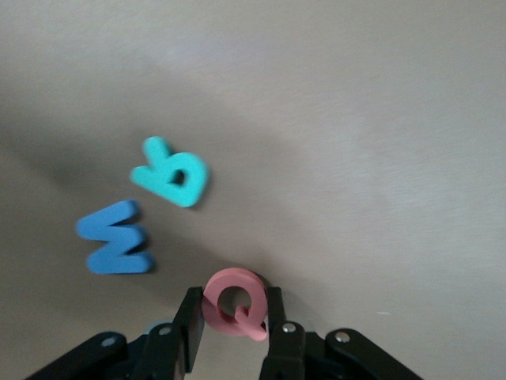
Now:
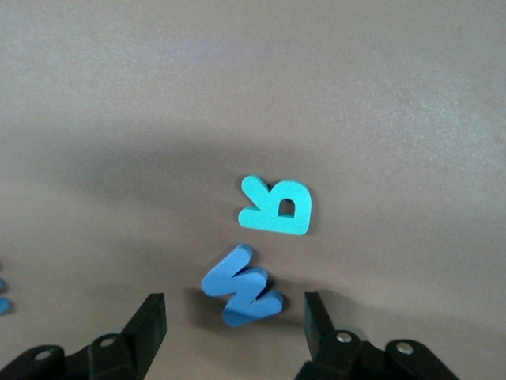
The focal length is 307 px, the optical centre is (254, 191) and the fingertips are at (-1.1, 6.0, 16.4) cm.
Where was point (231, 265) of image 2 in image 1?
[110, 215]
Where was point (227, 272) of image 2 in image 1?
[105, 220]
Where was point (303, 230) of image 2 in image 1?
[187, 203]
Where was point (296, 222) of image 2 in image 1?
[183, 193]
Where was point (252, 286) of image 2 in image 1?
[124, 241]
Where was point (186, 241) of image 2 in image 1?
[76, 178]
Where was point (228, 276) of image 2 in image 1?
[105, 224]
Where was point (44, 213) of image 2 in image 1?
out of view
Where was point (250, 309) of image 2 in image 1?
[115, 261]
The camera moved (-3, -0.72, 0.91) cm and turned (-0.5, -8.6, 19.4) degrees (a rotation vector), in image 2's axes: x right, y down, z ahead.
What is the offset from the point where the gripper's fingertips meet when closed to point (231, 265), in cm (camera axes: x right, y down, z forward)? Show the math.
In image 1: (110, 215)
Lens distortion: small
With the camera's turn undone = (110, 215) rotated by (0.5, 8.6, -19.4) degrees = (177, 248)
Disparity in x = 177 − 231 = -54 px
Pixels from centre = 177 − 254 = -77 px
Depth = (focal length × move right − pixels from centre × move ahead) ÷ disparity = (307 × (-3) − (-77) × 0.91) ÷ (-54) = (-921 − (-70.07)) ÷ (-54) = -850.93 ÷ (-54) = 15.8 cm
Right of the camera = (x − centre x) × depth ÷ focal length = (231 − 254) × 15.8 ÷ 307 = -1.2 cm
Down from the camera = (y − centre y) × depth ÷ focal length = (265 − 191) × 15.8 ÷ 307 = 3.8 cm
From the fingertips = (right, down, depth) − fingertips = (-1.2, 3.8, 15.8) − (-1.1, 6.0, 16.4) = (-0.1, -2.2, -0.6) cm
Between the fingers? no
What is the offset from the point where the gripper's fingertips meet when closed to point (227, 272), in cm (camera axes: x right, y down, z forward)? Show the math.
In image 1: (105, 220)
Lens distortion: small
With the camera's turn undone = (105, 220) rotated by (0.5, 8.6, -19.4) degrees = (174, 254)
Disparity in x = 174 − 227 = -53 px
Pixels from centre = 174 − 254 = -80 px
Depth = (focal length × move right − pixels from centre × move ahead) ÷ disparity = (307 × (-3) − (-80) × 0.91) ÷ (-53) = (-921 − (-72.8)) ÷ (-53) = -848.2 ÷ (-53) = 16.0 cm
Right of the camera = (x − centre x) × depth ÷ focal length = (227 − 254) × 16.0 ÷ 307 = -1.4 cm
Down from the camera = (y − centre y) × depth ÷ focal length = (272 − 191) × 16.0 ÷ 307 = 4.2 cm
From the fingertips = (right, down, depth) − fingertips = (-1.4, 4.2, 16.0) − (-1.1, 6.0, 16.4) = (-0.3, -1.8, -0.4) cm
Between the fingers? maybe
